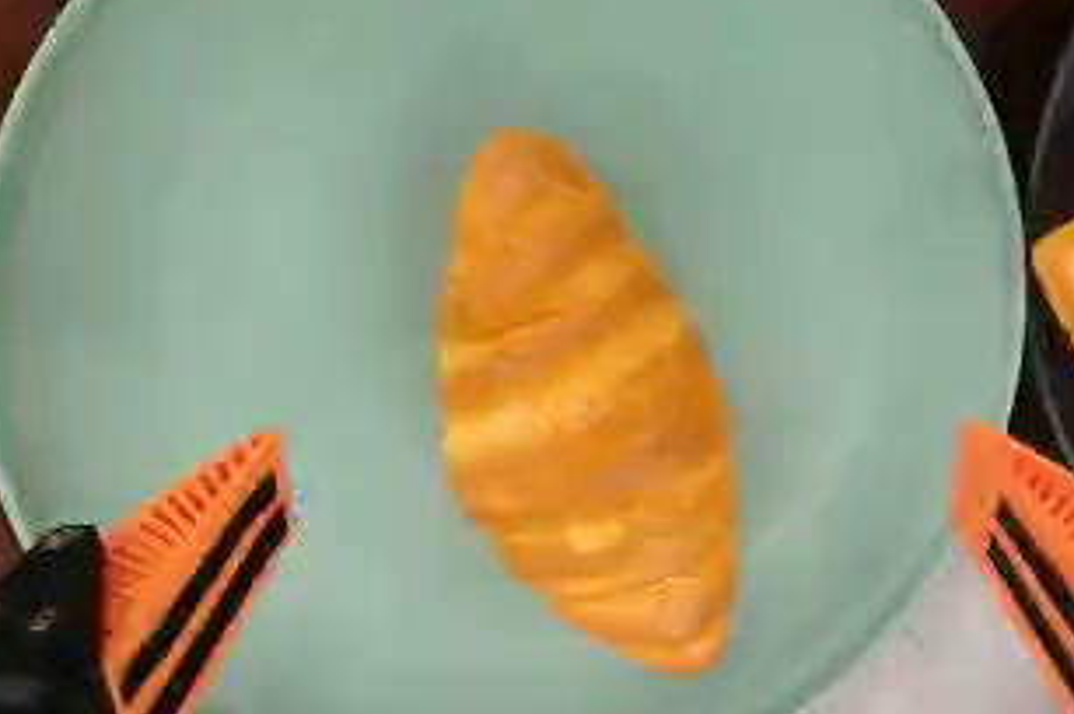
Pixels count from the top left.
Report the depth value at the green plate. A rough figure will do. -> Roughly 189 mm
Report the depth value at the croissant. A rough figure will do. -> Roughly 178 mm
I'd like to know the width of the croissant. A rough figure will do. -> Roughly 63 mm
